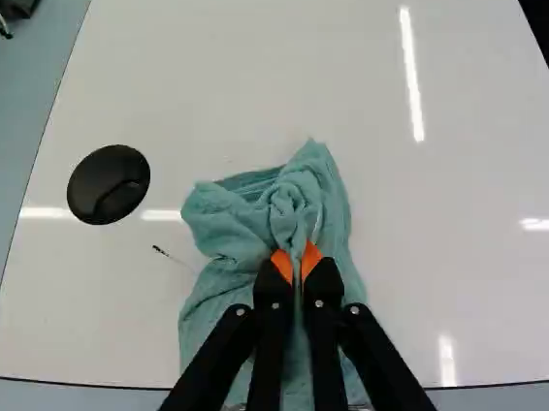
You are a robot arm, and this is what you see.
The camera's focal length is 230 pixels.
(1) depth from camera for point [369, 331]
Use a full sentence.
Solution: Along the camera's viewing axis, point [369, 331] is 4.2 inches out.
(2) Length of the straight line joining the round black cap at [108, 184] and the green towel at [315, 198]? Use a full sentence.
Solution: distance from the round black cap at [108, 184] to the green towel at [315, 198] is roughly 8.7 inches
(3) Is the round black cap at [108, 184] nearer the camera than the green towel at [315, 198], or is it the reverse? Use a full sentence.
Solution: Measured from the camera, the closer of the round black cap at [108, 184] and the green towel at [315, 198] is the green towel.
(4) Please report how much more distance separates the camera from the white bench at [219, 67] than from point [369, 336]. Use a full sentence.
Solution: The distance from the camera to the white bench at [219, 67] exceeds that to point [369, 336] by 7.2 inches.
